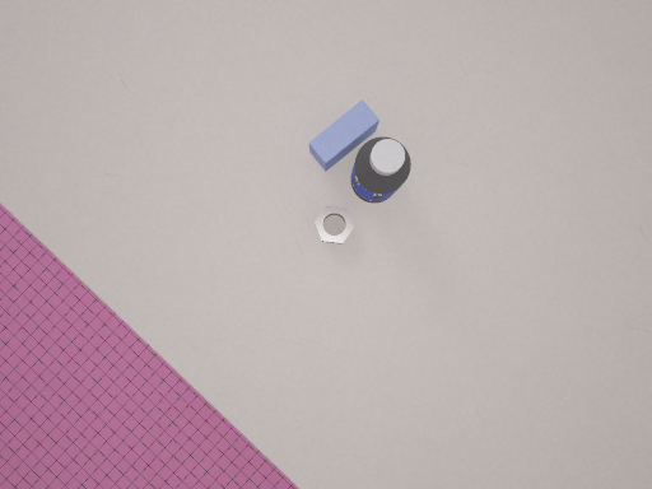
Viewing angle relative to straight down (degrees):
2
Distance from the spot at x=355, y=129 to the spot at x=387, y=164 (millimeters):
92
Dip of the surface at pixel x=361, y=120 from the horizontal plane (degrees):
0
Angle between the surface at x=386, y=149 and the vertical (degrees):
90
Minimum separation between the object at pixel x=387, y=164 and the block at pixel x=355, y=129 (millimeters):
15
